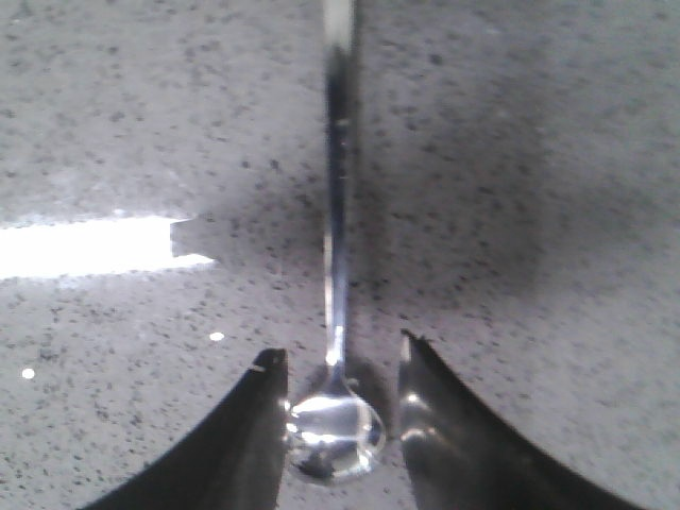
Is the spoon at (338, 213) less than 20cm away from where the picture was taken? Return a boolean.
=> true
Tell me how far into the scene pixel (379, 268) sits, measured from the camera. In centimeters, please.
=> 17.5cm
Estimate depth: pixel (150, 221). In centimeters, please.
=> 16.6cm
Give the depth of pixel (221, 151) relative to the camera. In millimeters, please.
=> 163mm
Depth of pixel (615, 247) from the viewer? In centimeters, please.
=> 17.9cm
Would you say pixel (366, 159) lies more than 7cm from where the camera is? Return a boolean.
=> true
